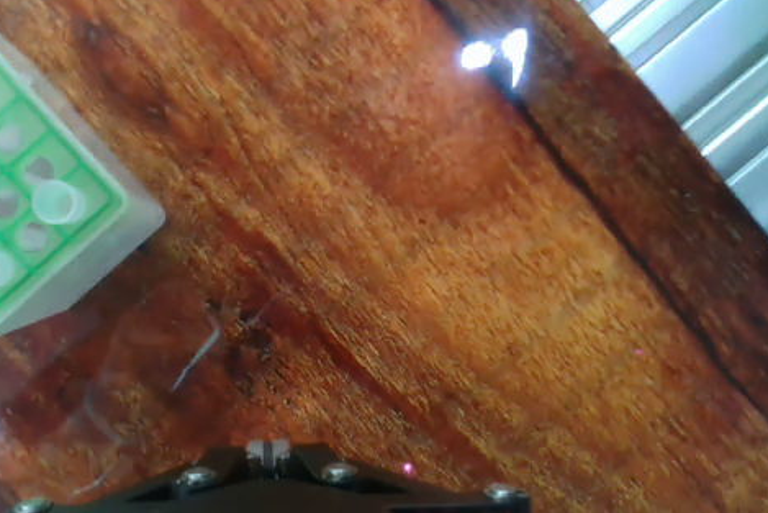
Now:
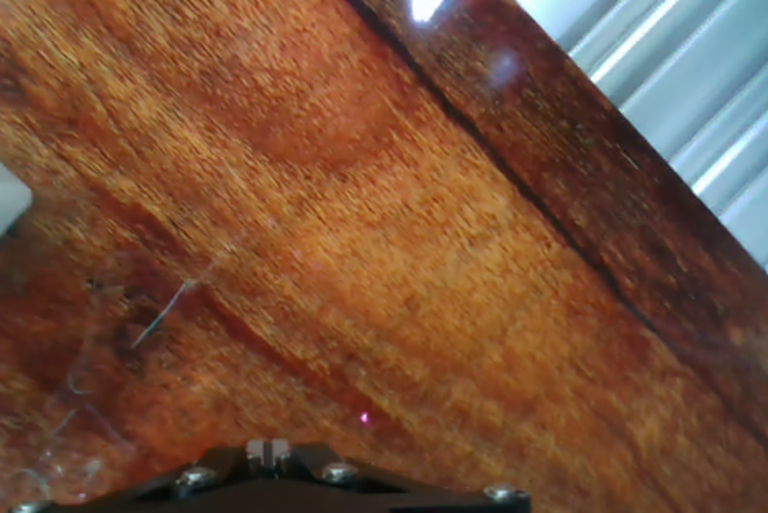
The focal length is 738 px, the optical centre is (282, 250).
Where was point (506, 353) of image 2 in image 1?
[602, 405]
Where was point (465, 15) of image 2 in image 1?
[586, 82]
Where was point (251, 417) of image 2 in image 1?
[351, 445]
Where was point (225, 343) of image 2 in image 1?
[330, 371]
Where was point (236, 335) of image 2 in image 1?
[342, 364]
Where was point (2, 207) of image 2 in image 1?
[146, 224]
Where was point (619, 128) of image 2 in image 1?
[726, 200]
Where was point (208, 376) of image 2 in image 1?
[312, 401]
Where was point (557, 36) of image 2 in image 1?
[673, 109]
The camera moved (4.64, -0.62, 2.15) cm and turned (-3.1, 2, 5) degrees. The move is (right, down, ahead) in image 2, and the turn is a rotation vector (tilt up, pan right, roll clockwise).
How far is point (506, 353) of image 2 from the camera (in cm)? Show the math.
Same point in image 1: (602, 405)
Lens distortion: small
Corrected for the turn = (602, 405) rotated by (3.1, -2, -5) degrees = (579, 335)
Disparity in x = 579 - 506 = 73 px
Pixels from centre = 579 - 282 = 297 px
Depth = (focal length × move right - pixels from centre × move ahead) / disparity = (738 × 4.64 - 297 × 2.15) / 73 = (3424.32 - 638.55) / 73 = 2785.77 / 73 = 38.2 cm
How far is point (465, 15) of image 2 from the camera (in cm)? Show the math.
Same point in image 1: (586, 82)
Lens distortion: small
Corrected for the turn = (586, 82) rotated by (3.1, -2, -5) degrees = (543, 17)
Disparity in x = 543 - 465 = 78 px
Pixels from centre = 543 - 282 = 261 px
Depth = (focal length × move right - pixels from centre × move ahead) / disparity = (738 × 4.64 - 261 × 2.15) / 78 = (3424.32 - 561.15) / 78 = 2863.17 / 78 = 36.7 cm
